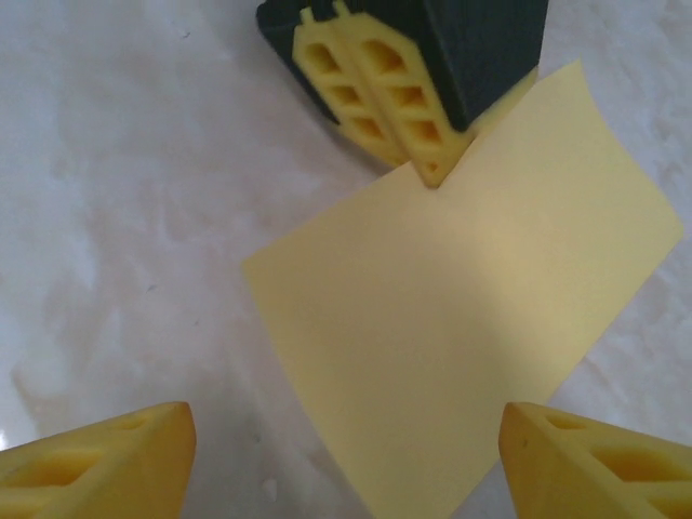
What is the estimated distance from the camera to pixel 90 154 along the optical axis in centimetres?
12.8

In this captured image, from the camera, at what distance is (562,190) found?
18.6cm

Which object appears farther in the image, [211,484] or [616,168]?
[616,168]

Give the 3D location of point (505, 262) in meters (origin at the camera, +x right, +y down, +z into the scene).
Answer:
(0.062, -0.001, 0.165)

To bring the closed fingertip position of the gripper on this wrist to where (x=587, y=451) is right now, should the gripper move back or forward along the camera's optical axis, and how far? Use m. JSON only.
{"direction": "back", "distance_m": 0.024}

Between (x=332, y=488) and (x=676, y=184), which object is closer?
(x=332, y=488)

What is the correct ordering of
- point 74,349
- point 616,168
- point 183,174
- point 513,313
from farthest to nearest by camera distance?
point 616,168, point 513,313, point 183,174, point 74,349

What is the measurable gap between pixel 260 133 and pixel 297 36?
52 millimetres

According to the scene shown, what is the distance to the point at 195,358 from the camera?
0.397ft

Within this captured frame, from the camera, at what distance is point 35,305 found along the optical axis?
112 mm

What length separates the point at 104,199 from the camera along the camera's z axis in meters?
0.13

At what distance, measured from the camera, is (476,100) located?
94mm

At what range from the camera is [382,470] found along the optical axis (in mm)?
128

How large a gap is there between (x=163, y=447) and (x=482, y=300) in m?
0.12

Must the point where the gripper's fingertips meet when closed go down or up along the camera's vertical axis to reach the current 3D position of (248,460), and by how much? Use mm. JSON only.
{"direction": "down", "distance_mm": 19}

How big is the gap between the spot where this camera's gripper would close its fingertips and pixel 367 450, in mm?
41

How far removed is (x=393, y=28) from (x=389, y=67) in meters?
0.01

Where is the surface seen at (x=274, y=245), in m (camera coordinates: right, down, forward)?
(-0.023, -0.006, 0.138)

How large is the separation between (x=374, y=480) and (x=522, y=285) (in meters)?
0.09

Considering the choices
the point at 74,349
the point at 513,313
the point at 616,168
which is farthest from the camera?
the point at 616,168

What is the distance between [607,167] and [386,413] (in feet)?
0.52

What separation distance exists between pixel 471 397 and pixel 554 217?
8.7 cm

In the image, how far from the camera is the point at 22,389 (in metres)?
0.11

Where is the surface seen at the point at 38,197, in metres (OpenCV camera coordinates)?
(-0.088, -0.019, 0.120)

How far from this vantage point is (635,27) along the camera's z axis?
242 millimetres

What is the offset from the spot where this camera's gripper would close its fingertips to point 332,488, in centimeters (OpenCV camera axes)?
(-0.5, 3.0, 2.9)

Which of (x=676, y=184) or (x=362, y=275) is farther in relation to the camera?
(x=676, y=184)
